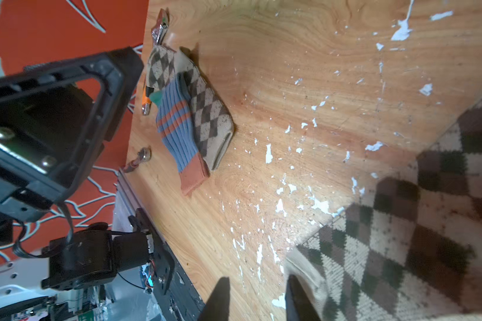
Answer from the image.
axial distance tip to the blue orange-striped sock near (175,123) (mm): 267
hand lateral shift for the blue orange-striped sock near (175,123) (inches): 5.6 to the left
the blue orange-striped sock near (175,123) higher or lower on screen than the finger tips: higher
